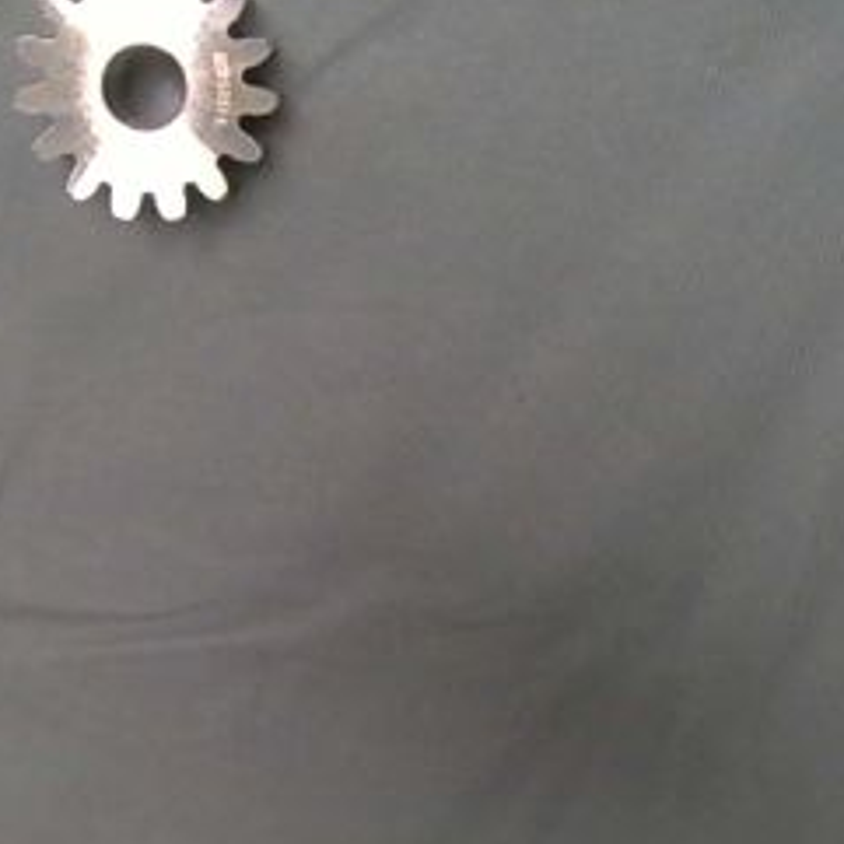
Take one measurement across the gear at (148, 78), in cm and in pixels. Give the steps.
Actual size ≈ 4.6 cm
Endpoints: (39, 134), (236, 35)
Size in pixels = √((236 − 39)² + (134 − 35)²) = 220 px
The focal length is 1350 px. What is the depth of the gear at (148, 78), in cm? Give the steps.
Distance from the camera = focal length × actual size ÷ size in pixels = 1350 × 4.6 ÷ 220 = 28.2 cm
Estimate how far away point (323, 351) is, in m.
0.30
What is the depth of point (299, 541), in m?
0.32
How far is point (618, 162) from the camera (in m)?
0.28
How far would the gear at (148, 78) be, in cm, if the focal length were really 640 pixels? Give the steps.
Distance from the camera = focal length × actual size ÷ size in pixels = 640 × 4.6 ÷ 220 = 13.4 cm
